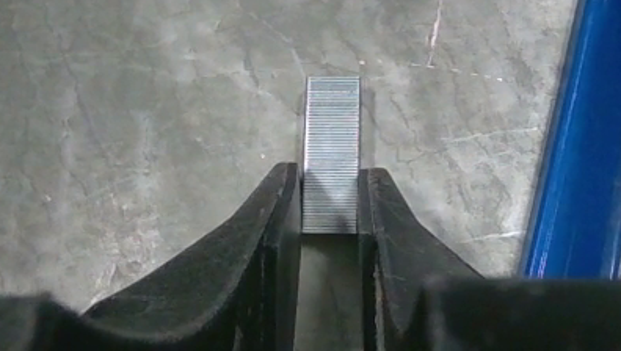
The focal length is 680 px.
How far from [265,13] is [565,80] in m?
0.074

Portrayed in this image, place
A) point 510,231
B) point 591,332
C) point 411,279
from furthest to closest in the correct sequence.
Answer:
point 510,231
point 411,279
point 591,332

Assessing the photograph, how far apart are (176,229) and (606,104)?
10.1 cm

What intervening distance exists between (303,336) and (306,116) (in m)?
0.048

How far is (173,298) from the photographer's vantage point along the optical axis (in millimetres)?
82

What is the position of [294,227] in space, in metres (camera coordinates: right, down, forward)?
(-0.003, 0.010, 0.142)

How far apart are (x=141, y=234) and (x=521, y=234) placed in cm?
8.5

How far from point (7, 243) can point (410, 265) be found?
108mm

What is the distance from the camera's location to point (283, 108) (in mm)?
161

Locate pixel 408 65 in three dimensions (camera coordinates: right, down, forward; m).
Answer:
(0.024, -0.026, 0.160)

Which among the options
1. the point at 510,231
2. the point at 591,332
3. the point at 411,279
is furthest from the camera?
the point at 510,231

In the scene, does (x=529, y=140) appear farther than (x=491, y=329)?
Yes

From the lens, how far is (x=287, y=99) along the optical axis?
0.529 feet

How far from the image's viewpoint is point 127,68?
0.549ft

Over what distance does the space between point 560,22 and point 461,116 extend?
0.113 feet

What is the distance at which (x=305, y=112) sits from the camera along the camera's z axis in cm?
16.0

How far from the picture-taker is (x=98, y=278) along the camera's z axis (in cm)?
15.7

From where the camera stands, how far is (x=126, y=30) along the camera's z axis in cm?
16.9

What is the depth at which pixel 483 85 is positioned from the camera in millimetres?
157

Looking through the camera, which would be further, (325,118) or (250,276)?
(325,118)

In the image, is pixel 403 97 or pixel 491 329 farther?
pixel 403 97

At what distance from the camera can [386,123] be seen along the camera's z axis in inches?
6.20

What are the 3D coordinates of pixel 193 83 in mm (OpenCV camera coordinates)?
(-28, -22, 165)
